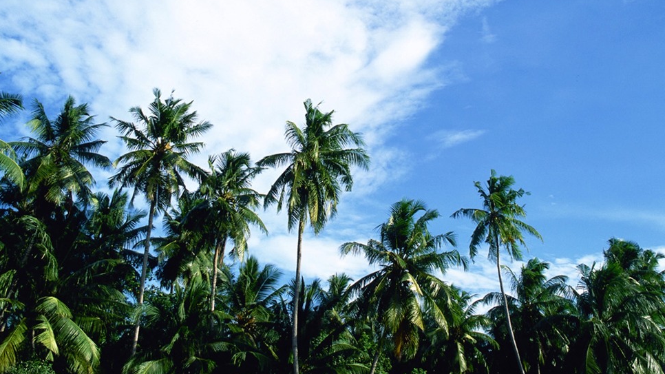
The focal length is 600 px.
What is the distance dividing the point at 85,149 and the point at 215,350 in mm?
11125

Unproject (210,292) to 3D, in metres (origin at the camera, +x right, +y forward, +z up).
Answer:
(-5.87, 28.73, -5.09)

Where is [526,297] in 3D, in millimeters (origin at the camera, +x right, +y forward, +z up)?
(10985, 34946, -6304)

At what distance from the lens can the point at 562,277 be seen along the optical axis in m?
32.2

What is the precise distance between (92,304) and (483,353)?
80.7ft

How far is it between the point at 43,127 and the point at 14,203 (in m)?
3.59

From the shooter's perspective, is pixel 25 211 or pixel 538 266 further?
pixel 538 266

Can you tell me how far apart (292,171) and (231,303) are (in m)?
7.60

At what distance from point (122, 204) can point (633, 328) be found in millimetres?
23757

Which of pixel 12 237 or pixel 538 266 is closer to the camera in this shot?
pixel 12 237

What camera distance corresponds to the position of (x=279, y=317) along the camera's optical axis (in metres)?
25.8

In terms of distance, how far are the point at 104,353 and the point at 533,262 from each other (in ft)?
86.3

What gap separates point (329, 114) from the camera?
26164 mm

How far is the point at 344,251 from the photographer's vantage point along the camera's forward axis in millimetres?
25108

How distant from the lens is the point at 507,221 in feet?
96.0

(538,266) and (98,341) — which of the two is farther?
(538,266)

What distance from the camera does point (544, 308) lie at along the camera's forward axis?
34.2m

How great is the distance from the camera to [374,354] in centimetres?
2587

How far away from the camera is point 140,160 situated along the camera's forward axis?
2562cm

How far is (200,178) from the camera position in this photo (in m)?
27.3

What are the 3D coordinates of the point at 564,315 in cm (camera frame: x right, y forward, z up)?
(1072, 2872, -596)
